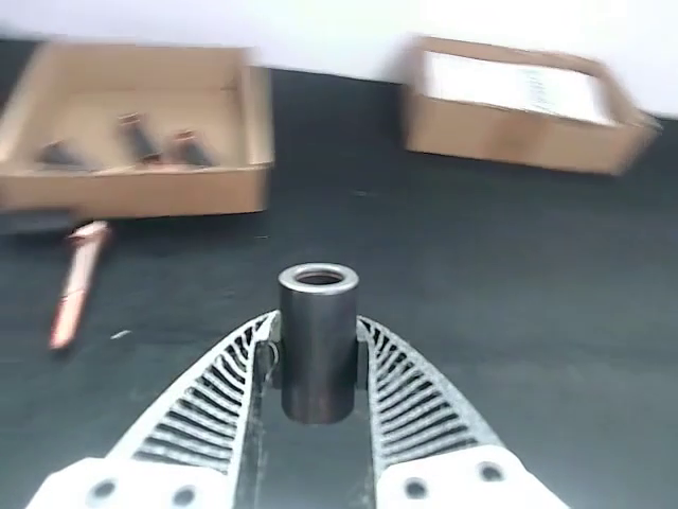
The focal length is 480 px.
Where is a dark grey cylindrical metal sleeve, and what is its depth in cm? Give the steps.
Position in the image: (319, 292)
Edges: (318, 263), (318, 423)
Apparent size = 423 − 263 = 160 px
True size ≈ 4.2 cm
Distance = focal length × true size / apparent size = 480 × 4.2 / 160 = 12.6 cm
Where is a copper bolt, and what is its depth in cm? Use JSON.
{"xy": [88, 239], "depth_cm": 30.7}
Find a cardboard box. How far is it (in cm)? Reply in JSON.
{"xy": [74, 90], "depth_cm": 39.4}
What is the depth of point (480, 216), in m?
0.366
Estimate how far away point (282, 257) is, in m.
0.321
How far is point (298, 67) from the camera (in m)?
0.469
